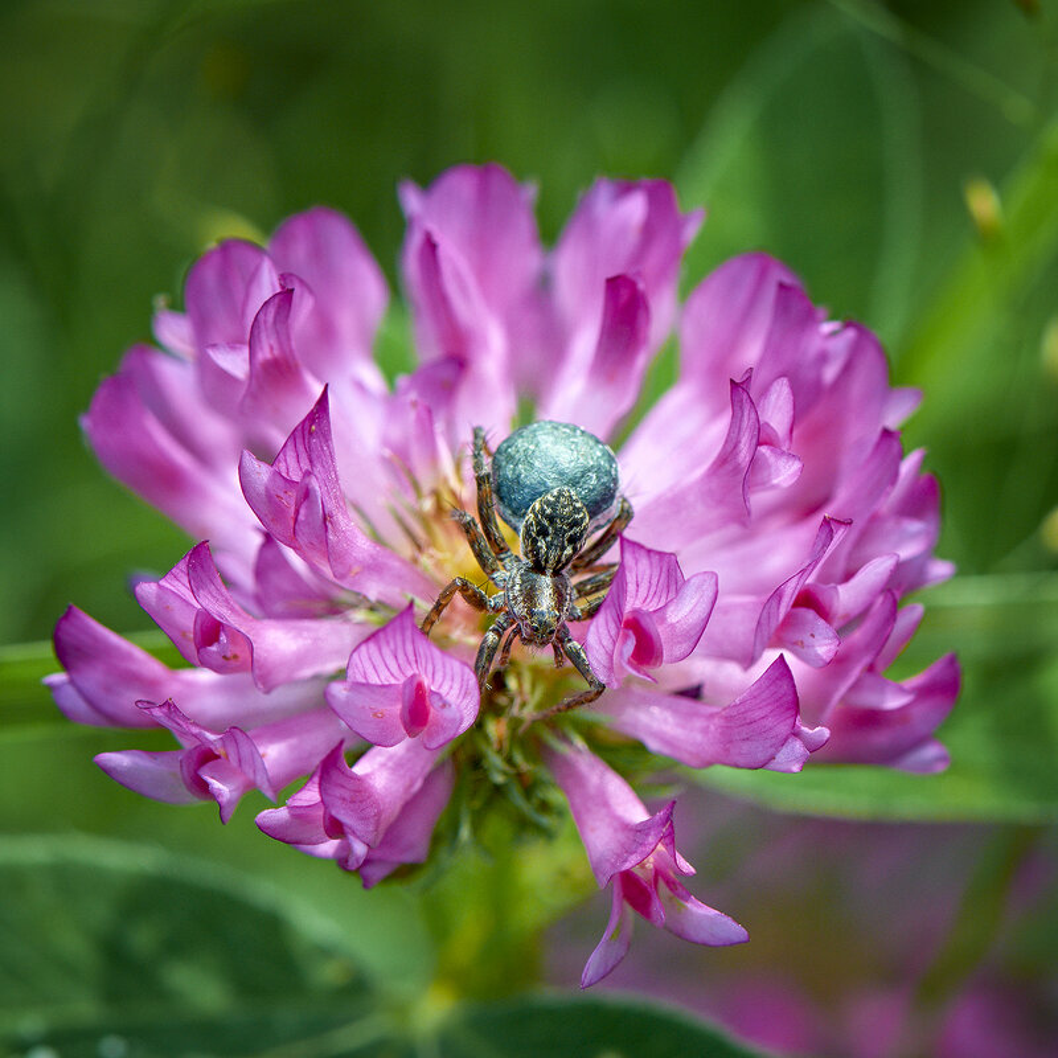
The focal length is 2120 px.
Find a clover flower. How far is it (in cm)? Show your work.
Pixel: (378, 536)
Opposite edges: (74, 609), (934, 542)
Size in pixels = √((934 − 74)² + (609 − 542)²) = 863 px
Physical size ≈ 3.3 cm
Depth = focal length × physical size ÷ size in pixels = 2120 × 3.3 ÷ 863 = 8.1 cm
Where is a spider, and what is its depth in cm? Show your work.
Pixel: (541, 544)
Opposite edges: (538, 718), (552, 422)
Size in pixels = √((552 − 538)² + (718 − 422)²) = 296 px
Physical size ≈ 1.1 cm
Depth = focal length × physical size ÷ size in pixels = 2120 × 1.1 ÷ 296 = 7.9 cm
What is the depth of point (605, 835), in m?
0.08
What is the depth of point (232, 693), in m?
0.08
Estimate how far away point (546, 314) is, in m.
0.09
